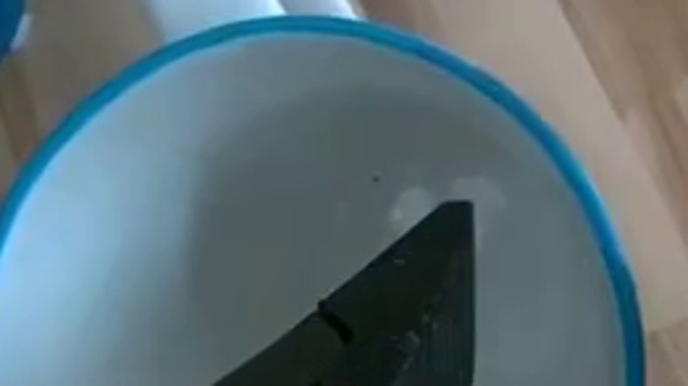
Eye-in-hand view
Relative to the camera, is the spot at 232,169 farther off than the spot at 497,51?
no

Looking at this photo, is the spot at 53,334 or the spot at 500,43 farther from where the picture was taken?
the spot at 500,43

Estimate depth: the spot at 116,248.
12.9 cm

